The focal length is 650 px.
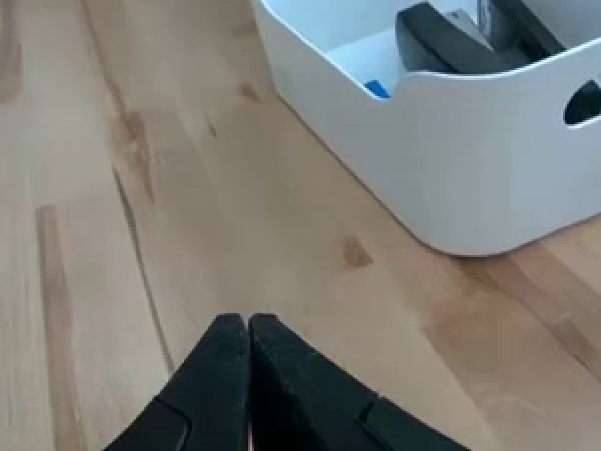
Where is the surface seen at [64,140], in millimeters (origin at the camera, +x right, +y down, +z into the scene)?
(-135, -49, 358)

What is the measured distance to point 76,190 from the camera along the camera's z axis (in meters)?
0.32

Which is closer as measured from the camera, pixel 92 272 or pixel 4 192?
pixel 92 272

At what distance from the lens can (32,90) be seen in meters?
0.41

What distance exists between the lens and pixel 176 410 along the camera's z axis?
0.07 m

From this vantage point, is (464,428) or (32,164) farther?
(32,164)

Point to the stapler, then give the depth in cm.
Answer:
(470, 32), 33.0 cm

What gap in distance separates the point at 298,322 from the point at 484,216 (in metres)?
0.07

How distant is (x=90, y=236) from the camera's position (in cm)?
29.2

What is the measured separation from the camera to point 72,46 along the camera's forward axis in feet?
1.49

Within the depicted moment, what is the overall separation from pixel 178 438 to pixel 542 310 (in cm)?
19.5

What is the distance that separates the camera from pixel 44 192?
12.72 inches

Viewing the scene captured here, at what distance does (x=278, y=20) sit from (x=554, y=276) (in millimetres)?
158

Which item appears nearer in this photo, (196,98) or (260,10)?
(260,10)

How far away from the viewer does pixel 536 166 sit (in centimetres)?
22.7

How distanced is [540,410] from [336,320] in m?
0.07

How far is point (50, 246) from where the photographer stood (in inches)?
11.43

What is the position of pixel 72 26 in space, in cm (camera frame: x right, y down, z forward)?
(-17.5, -15.3, 48.2)
